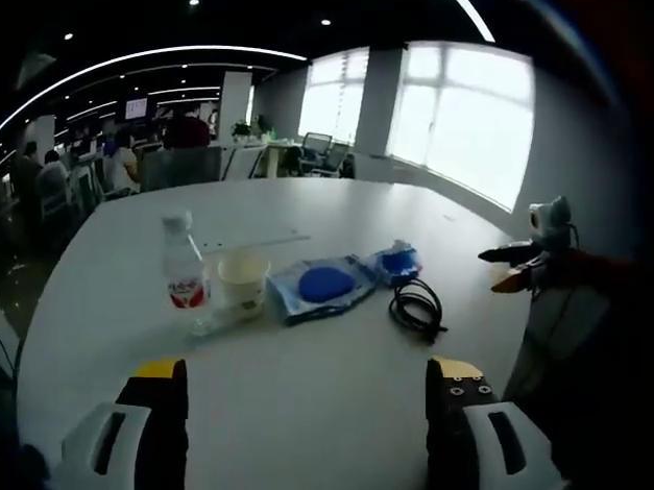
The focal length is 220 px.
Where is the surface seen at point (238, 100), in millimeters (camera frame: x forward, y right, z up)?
(4337, -2137, 3642)

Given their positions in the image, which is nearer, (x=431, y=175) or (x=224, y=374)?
(x=224, y=374)

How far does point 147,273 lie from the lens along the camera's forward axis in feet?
1.105

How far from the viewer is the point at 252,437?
16.0 cm

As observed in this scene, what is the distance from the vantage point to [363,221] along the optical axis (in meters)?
0.726

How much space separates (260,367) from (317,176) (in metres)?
2.644

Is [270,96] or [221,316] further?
[270,96]

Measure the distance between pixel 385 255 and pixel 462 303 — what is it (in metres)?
0.218

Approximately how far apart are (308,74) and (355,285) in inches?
198.38

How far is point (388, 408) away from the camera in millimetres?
215

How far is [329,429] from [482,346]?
1.071 feet

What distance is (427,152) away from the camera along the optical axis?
2353mm

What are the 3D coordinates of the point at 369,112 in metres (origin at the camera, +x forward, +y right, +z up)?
(2.826, 0.651, 1.981)

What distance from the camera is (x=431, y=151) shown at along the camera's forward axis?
230.0 cm

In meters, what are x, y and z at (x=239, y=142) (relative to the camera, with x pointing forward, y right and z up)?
(3.262, -1.457, 1.764)

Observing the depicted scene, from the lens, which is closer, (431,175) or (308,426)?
(308,426)

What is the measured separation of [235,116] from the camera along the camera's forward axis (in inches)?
174.60

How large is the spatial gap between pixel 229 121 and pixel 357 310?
5.647m

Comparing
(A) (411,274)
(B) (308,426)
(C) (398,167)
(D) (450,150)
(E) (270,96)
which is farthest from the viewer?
(E) (270,96)

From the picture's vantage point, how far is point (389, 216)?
0.826m

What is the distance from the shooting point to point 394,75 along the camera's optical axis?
2.285 metres

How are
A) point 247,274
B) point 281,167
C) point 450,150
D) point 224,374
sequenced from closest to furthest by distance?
point 224,374
point 247,274
point 450,150
point 281,167

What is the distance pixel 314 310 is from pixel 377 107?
3243 mm
